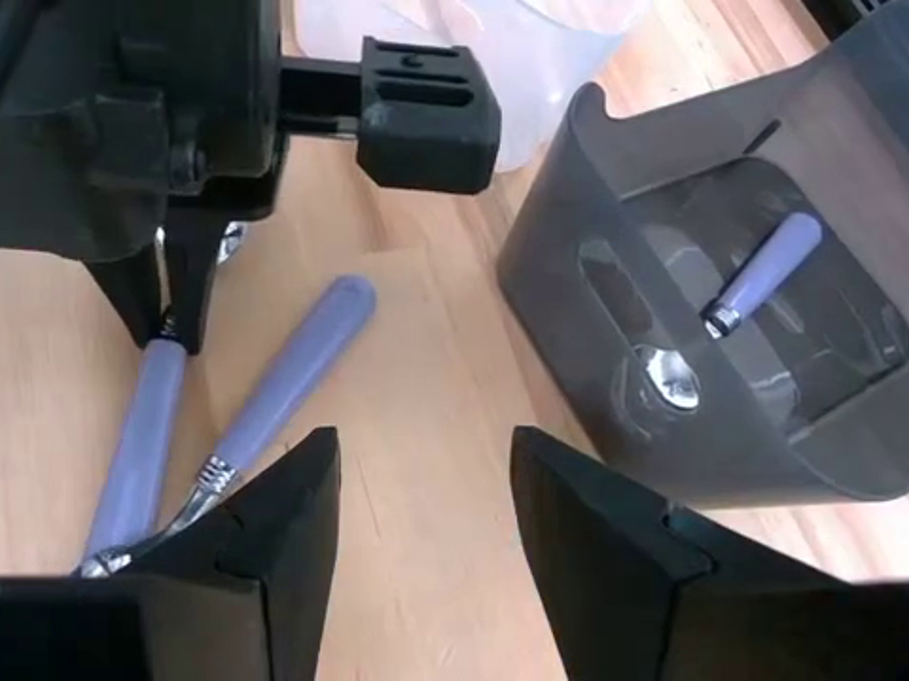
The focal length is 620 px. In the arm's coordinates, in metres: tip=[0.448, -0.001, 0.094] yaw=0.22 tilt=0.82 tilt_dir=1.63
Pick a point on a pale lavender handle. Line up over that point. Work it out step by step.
Pale lavender handle: at (339, 313)
Going straight down, the gripper lands at: (355, 535)
Error right in the image ≈ -0.008 m
Error up in the image ≈ 0.076 m
Image right, in the arm's axes = (cos(yaw), sin(yaw)) = (cos(0.22), sin(0.22)) = (0.976, 0.218)
Image up, in the arm's axes = (-sin(yaw), cos(yaw)) = (-0.218, 0.976)
Move = error right × image right + error up × image up = -0.008 × (0.976, 0.218) + 0.076 × (-0.218, 0.976) = (-0.024, 0.072) m
New position = tip + move = (0.448, -0.001) + (-0.024, 0.072) = (0.424, 0.071) m
Distance to move = √((-0.024)² + 0.072²) = 0.076 m
Already lined up (within 0.02 m)? 0.076 ≥ 0.02, so no
